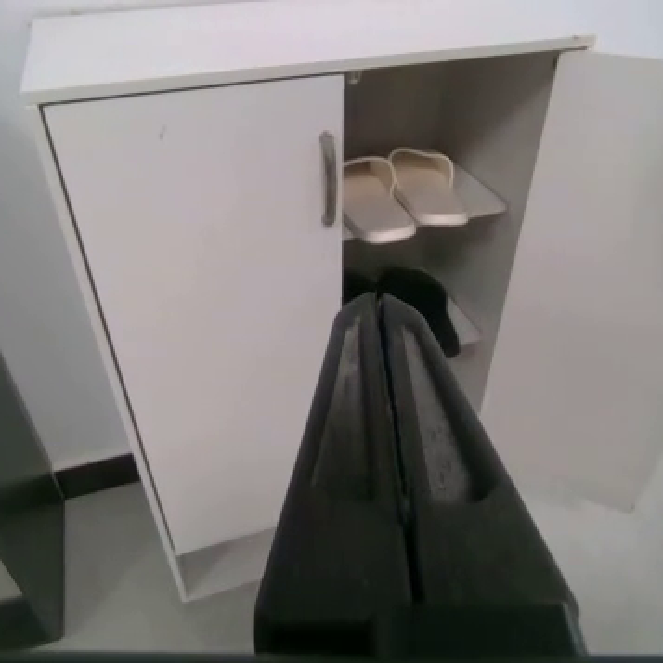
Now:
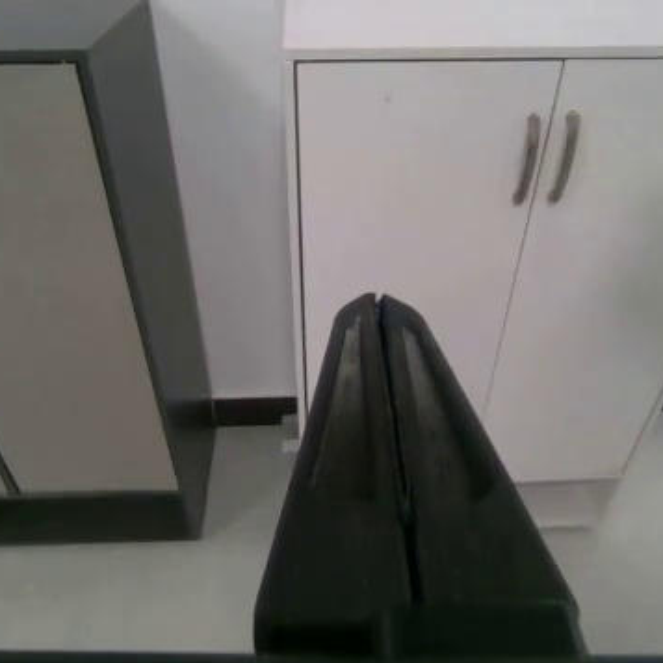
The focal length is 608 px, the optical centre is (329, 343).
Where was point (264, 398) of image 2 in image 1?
[114, 456]
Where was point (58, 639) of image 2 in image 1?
out of view
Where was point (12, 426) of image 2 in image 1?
out of view
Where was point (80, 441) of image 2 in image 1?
out of view
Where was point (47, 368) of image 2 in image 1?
out of view
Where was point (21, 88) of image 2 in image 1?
out of view
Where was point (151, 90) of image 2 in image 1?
out of view
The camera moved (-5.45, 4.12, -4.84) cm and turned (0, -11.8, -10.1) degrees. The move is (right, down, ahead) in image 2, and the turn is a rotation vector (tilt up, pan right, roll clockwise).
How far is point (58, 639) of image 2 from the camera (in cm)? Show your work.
Same point in image 1: out of view, so can't triangulate
Depth by eye ≈ 83.5 cm
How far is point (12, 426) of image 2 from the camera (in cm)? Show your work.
Same point in image 1: out of view, so can't triangulate
Depth by eye ≈ 78.1 cm
